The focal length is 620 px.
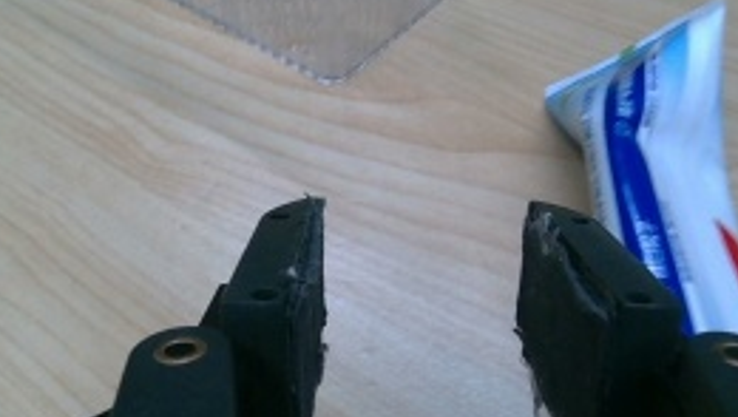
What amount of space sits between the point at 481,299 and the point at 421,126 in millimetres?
66

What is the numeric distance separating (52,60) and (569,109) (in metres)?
0.179

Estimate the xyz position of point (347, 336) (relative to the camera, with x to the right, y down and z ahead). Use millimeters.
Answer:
(-5, 33, 161)

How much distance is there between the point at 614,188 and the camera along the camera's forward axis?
148mm

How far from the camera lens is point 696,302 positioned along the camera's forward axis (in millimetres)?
126

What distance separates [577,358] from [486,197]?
0.360ft

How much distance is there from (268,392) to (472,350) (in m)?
0.093

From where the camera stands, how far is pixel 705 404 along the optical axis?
6.4cm

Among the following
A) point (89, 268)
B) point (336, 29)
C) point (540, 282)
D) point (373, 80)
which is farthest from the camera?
point (373, 80)

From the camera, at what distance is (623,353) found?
0.242 feet

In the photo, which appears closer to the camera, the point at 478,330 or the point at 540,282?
the point at 540,282

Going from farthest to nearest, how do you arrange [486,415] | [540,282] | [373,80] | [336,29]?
[373,80] > [336,29] > [486,415] > [540,282]

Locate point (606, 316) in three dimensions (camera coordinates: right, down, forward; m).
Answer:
(0.029, 0.013, 0.075)

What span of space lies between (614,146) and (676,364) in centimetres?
9.3

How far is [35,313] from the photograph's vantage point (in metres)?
0.163

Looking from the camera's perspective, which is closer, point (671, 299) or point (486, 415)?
point (671, 299)

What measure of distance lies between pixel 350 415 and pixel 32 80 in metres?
0.162

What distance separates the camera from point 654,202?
14.4 centimetres

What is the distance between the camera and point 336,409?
0.489ft

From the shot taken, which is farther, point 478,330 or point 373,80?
point 373,80

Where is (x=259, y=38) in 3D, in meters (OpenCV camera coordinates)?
(-0.039, -0.061, 0.222)

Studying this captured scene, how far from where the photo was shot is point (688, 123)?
165 mm

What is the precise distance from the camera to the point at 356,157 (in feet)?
0.648
